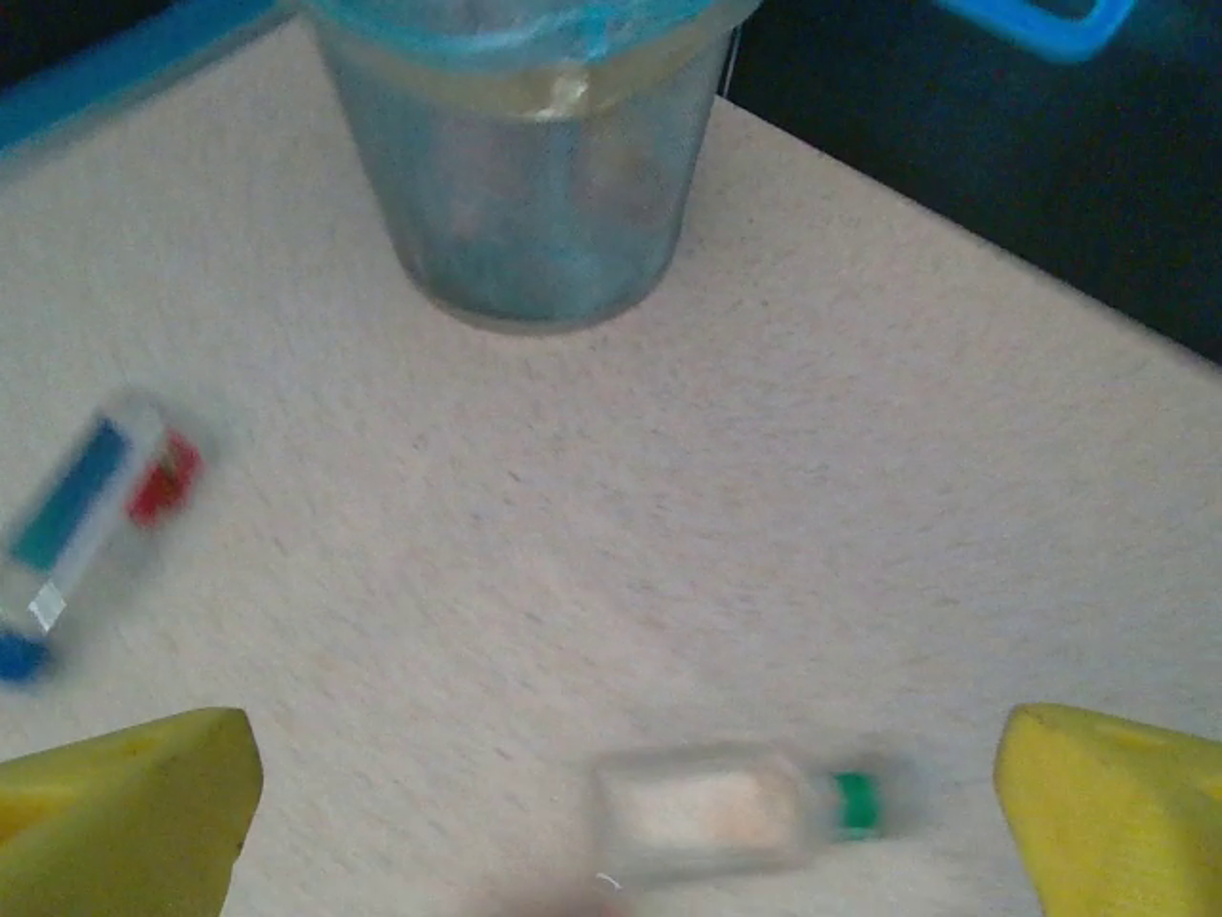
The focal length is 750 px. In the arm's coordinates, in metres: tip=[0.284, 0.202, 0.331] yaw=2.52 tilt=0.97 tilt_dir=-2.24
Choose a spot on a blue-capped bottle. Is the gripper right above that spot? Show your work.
Blue-capped bottle: pixel (86, 516)
Where the gripper would land: (576, 845)
Gap right in the picture ≈ -0.259 m
Gap up in the picture ≈ 0.150 m
Picture right, in the arm's axes = (cos(yaw), sin(yaw)) = (cos(2.52), sin(2.52)) = (-0.813, 0.582)
Picture up, in the arm's axes = (-sin(yaw), cos(yaw)) = (-0.582, -0.813)
Move = gap right · picture right + gap up · picture up = -0.259 · (-0.813, 0.582) + 0.150 · (-0.582, -0.813) = (0.123, -0.273) m
New position = tip + move = (0.284, 0.202) + (0.123, -0.273) = (0.407, -0.071) m
Length of the move = √(0.123² + (-0.273)²) = 0.299 m
Lined up (within 0.02 m)? 0.299 ≥ 0.02, so no
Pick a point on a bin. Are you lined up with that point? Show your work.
Bin: pixel (535, 211)
Where the gripper would land: (576, 845)
Gap right in the picture ≈ -0.031 m
Gap up in the picture ≈ 0.303 m
Picture right, in the arm's axes = (cos(yaw), sin(yaw)) = (cos(2.52), sin(2.52)) = (-0.813, 0.582)
Picture up, in the arm's axes = (-sin(yaw), cos(yaw)) = (-0.582, -0.813)
Move = gap right · picture right + gap up · picture up = -0.031 · (-0.813, 0.582) + 0.303 · (-0.582, -0.813) = (-0.151, -0.264) m
New position = tip + move = (0.284, 0.202) + (-0.151, -0.264) = (0.133, -0.062) m
Length of the move = √((-0.151)² + (-0.264)²) = 0.304 m
Lined up (within 0.02 m)? 0.304 ≥ 0.02, so no
